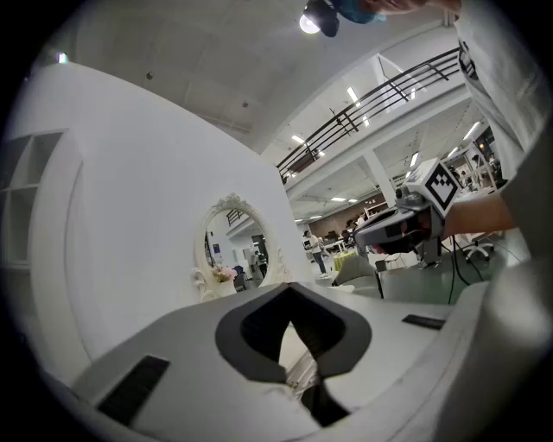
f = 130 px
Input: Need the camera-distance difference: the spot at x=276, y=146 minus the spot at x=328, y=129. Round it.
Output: About 1.5 metres
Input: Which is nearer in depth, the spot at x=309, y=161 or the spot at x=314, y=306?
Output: The spot at x=314, y=306
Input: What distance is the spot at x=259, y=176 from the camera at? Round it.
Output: About 1.2 metres
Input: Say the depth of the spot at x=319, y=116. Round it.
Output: About 3.6 metres
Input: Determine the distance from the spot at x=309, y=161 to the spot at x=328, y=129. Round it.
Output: About 1.1 metres
